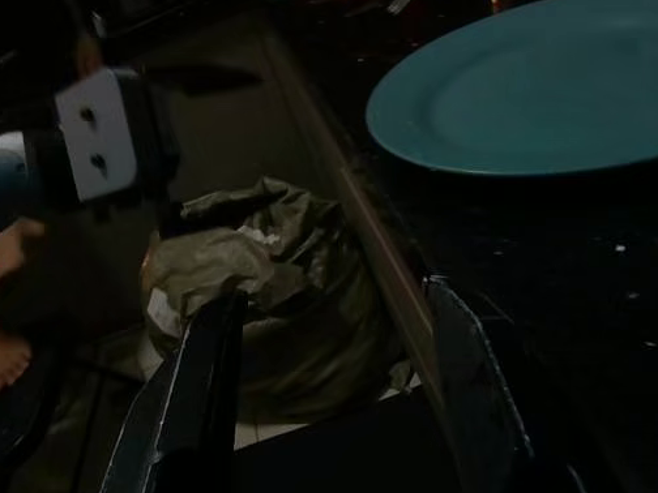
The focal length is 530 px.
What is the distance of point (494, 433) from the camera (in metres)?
0.08

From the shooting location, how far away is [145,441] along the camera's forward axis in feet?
0.23

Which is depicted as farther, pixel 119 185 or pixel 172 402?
pixel 119 185

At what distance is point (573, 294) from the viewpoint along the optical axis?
0.20 meters

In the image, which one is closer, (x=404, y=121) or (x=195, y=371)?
(x=195, y=371)

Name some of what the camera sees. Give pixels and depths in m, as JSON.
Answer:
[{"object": "crumpled grey bag", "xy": [269, 292], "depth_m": 0.932}]

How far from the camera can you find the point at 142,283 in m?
1.06

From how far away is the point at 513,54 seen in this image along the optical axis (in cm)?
34.6

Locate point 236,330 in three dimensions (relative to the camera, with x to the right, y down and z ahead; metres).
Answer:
(-0.017, 0.016, 0.100)

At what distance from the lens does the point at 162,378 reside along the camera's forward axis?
79mm

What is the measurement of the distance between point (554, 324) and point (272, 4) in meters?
0.75

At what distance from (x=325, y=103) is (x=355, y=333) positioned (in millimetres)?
683

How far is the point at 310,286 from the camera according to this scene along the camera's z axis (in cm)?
95.7

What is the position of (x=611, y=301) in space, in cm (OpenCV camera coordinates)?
(9.7, 1.9, 19.1)

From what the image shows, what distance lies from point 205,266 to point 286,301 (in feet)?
0.54

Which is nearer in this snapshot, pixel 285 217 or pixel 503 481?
pixel 503 481

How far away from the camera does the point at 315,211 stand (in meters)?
1.02

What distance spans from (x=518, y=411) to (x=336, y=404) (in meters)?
1.03
